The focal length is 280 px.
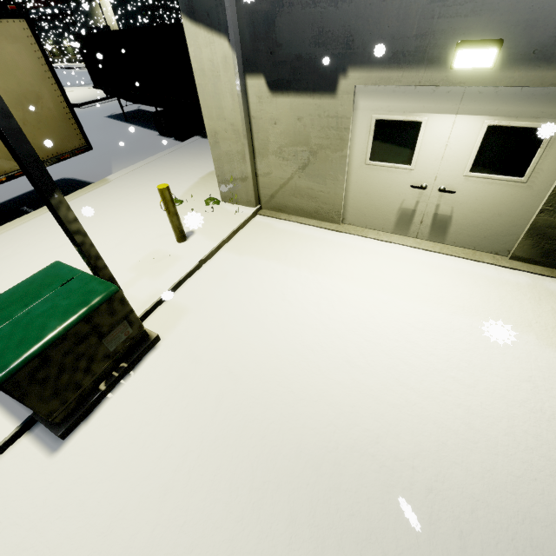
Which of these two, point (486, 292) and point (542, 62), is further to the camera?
point (486, 292)

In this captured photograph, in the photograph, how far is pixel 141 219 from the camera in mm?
6461

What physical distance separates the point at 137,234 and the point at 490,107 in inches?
255

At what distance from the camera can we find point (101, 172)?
9.62 meters

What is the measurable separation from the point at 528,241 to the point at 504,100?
2.21m

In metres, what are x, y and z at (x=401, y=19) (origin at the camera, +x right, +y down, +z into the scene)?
(1.60, -3.34, 3.60)

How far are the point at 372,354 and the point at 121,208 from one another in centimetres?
666

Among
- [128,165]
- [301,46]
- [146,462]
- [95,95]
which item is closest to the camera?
[146,462]

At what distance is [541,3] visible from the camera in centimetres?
303

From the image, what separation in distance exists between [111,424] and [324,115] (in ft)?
17.9

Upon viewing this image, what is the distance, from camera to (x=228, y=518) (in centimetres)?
255

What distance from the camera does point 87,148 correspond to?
24.5 ft

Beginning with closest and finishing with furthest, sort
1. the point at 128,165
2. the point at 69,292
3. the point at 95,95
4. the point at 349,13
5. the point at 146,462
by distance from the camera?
the point at 146,462
the point at 69,292
the point at 349,13
the point at 128,165
the point at 95,95

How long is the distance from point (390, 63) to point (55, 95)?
7.49 m

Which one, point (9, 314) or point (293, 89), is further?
point (293, 89)

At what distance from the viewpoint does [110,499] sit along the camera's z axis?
2.71m

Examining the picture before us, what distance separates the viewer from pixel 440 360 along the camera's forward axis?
3559 mm

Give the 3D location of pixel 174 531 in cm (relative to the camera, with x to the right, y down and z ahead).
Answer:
(-93, 228, 250)

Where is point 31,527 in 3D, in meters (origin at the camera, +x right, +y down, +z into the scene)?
(-2.29, 2.33, 2.59)

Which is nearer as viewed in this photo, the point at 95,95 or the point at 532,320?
the point at 532,320

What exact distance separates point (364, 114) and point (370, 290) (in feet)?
9.43

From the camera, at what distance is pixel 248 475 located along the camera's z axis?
2.77m

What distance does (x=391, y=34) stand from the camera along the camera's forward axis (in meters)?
3.73
